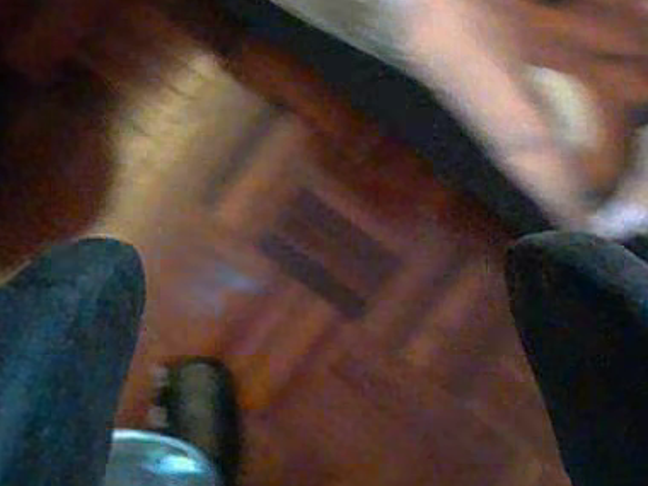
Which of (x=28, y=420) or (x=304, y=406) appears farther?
(x=304, y=406)

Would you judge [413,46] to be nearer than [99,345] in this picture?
No

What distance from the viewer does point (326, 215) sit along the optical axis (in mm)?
663

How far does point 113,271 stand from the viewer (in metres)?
0.085

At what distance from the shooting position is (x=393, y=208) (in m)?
0.663

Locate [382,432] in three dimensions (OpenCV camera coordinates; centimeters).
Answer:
(5.7, 18.6, 68.3)

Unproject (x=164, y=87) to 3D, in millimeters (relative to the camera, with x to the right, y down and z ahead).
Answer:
(-152, -147, 649)

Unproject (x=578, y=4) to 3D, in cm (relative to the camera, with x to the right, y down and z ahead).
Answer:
(9.4, -8.8, 25.0)

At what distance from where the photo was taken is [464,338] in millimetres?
675

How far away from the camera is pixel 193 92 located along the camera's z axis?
25.53 inches

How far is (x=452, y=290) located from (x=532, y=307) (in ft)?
1.922

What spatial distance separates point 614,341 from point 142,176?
2.038 feet

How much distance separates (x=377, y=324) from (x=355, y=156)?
0.165 m

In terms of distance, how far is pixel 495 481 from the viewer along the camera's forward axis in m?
0.691

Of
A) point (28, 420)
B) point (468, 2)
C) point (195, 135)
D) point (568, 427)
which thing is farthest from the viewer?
point (195, 135)

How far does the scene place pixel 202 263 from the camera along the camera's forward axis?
0.665 meters

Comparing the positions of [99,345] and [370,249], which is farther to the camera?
[370,249]

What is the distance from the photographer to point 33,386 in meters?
0.063

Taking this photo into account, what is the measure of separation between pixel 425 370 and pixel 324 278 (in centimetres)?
13.4

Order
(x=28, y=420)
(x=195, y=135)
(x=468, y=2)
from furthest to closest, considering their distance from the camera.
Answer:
(x=195, y=135) → (x=468, y=2) → (x=28, y=420)

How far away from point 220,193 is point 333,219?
0.363 feet

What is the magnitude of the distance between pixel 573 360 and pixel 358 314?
23.24 inches

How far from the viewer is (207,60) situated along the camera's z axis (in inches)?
25.37
